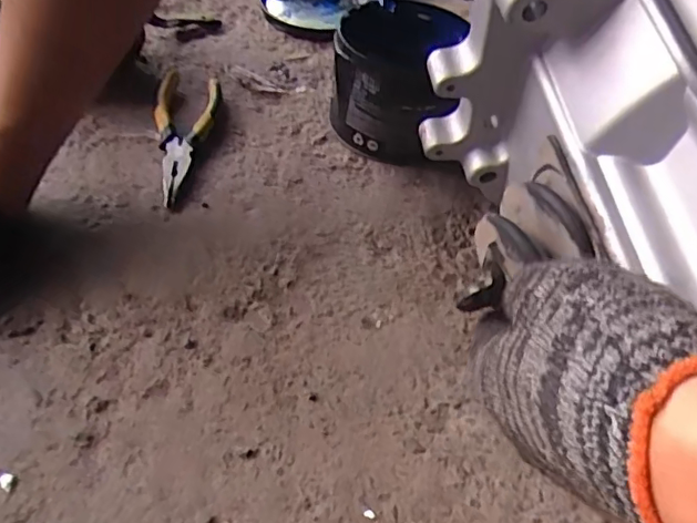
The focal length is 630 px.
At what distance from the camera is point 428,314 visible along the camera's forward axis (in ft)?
1.473

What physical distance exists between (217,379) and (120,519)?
9.6 centimetres

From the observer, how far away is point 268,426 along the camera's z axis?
37.7 cm

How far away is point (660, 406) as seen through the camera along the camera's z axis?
167mm

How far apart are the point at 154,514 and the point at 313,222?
0.796 ft

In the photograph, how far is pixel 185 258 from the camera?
0.457 m

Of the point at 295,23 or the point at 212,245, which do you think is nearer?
the point at 212,245

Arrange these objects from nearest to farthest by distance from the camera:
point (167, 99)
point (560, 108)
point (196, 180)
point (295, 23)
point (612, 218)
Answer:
point (612, 218) → point (560, 108) → point (196, 180) → point (167, 99) → point (295, 23)

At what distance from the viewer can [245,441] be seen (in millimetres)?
369

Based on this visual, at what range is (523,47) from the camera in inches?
12.03

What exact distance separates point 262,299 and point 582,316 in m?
0.280

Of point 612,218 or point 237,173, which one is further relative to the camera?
point 237,173

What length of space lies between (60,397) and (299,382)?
0.143 metres

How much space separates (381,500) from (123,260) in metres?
0.246

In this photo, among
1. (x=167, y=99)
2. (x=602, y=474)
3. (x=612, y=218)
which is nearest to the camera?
(x=602, y=474)

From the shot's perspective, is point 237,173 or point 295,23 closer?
point 237,173

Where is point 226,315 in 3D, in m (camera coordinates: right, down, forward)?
(-0.083, 0.037, 0.430)

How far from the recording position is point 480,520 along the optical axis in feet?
1.153

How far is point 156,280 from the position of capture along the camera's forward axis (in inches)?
17.47

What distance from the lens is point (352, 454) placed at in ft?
1.213

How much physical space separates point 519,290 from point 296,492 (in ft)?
0.617

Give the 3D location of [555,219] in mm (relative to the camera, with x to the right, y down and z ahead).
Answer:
(91, -18, 279)

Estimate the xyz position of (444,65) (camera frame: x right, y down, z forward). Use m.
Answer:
(0.050, -0.101, 0.326)
